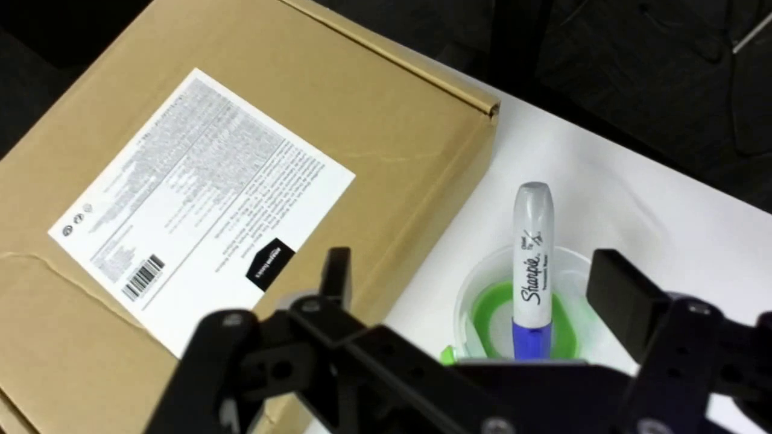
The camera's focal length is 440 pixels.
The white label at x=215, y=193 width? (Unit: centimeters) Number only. 13
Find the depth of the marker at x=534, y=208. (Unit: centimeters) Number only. 21
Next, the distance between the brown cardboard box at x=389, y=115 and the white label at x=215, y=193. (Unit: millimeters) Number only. 113
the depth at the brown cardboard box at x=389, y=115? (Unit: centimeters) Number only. 26
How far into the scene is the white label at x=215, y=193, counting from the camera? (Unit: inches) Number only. 10
